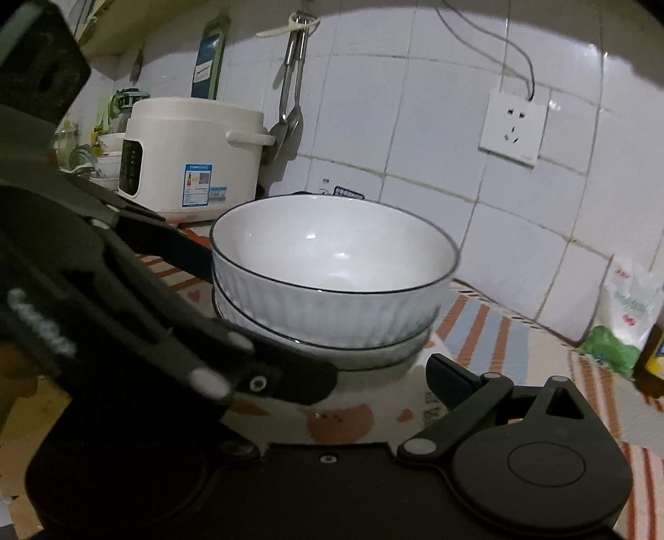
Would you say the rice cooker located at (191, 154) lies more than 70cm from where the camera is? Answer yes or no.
no
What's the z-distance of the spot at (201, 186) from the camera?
0.433m
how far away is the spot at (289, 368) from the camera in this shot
0.092m
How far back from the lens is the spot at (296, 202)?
0.181m
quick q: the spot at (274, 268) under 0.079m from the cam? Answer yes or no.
no
